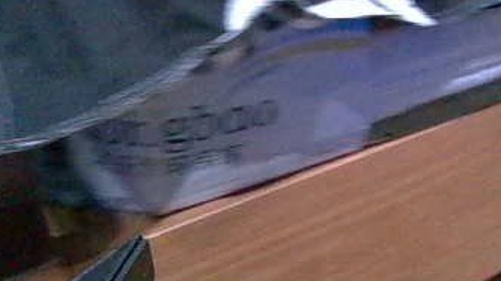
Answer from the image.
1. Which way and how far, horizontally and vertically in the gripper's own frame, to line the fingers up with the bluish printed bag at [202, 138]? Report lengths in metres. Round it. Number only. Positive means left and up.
[0.07, -0.06]
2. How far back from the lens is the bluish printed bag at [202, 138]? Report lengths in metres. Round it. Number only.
0.26
